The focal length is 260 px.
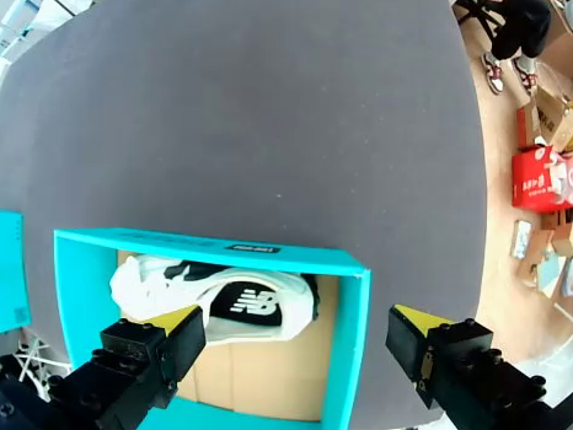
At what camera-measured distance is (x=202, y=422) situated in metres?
0.296

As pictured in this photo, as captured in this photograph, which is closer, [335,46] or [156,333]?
[156,333]

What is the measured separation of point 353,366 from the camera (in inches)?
7.89

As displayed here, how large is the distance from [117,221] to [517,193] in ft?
5.229

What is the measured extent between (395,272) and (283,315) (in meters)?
0.174

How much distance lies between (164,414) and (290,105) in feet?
1.725

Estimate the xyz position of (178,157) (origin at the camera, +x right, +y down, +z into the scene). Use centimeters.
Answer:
(-16.5, -8.6, 36.6)

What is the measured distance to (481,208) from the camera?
0.324 metres

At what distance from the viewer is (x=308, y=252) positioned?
286 mm

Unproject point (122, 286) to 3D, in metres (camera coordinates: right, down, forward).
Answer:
(-0.221, 0.097, 0.290)

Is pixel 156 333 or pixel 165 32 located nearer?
pixel 156 333

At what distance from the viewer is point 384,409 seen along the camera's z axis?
0.325 metres

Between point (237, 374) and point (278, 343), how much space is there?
0.290 feet

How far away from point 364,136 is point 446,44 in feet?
0.899

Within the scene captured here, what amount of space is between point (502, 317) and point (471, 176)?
1267 mm

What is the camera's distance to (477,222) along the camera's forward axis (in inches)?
12.76

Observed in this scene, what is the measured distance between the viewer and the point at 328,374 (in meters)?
0.328

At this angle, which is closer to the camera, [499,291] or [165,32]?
[165,32]

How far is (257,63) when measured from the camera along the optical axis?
0.361m

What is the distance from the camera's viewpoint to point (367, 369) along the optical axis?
1.088 ft

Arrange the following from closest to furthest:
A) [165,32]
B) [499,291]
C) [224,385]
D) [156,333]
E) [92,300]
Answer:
[156,333], [92,300], [224,385], [165,32], [499,291]

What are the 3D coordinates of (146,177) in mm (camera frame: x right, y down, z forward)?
(-224, -59, 371)

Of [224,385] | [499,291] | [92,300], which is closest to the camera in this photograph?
[92,300]
